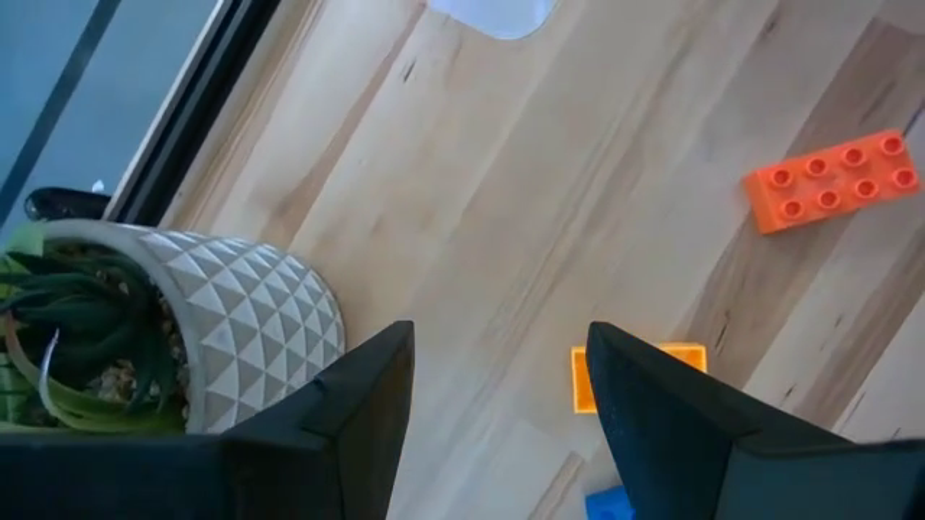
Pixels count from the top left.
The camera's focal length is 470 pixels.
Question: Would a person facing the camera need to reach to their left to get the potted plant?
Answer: No

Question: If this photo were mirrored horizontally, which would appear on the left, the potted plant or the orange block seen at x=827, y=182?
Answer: The orange block

